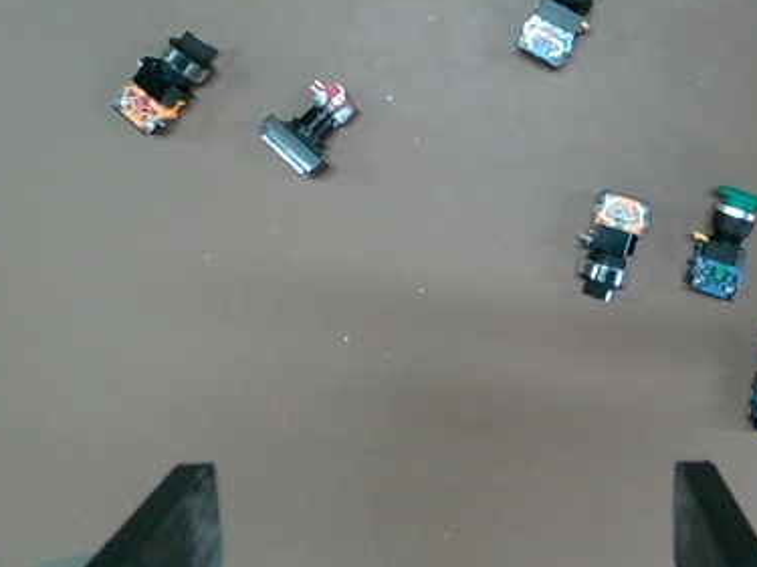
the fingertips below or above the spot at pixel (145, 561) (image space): Above
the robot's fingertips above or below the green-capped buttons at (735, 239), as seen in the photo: Below
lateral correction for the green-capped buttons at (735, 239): Right
